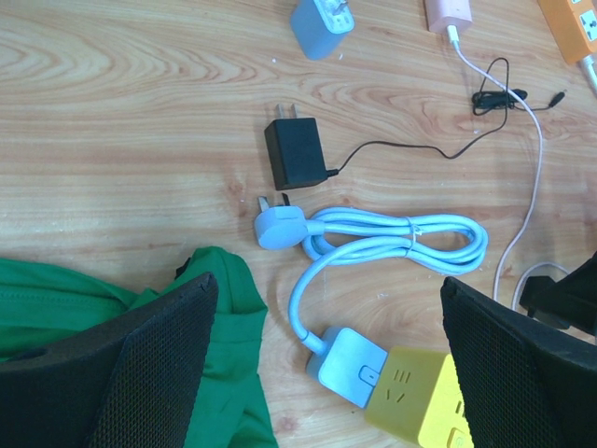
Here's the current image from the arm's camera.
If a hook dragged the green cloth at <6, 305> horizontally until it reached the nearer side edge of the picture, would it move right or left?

left

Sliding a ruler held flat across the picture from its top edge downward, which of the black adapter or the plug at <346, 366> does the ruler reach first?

the black adapter

